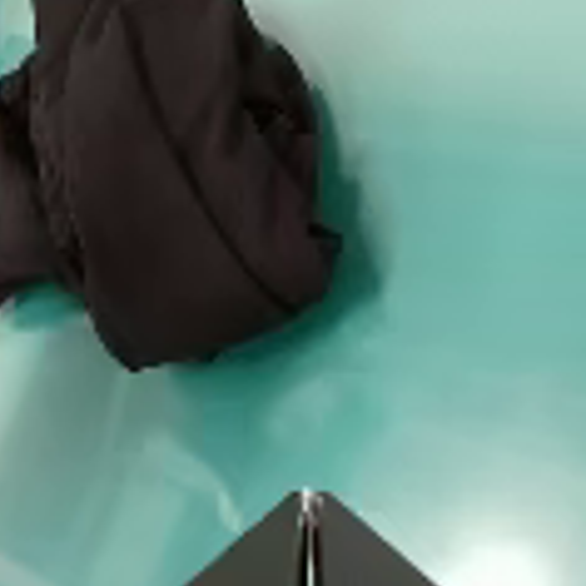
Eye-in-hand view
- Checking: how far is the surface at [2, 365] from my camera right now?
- 23.7 inches
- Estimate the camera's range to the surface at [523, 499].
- 17.7 inches
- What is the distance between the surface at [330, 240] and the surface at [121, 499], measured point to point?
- 6.3 inches
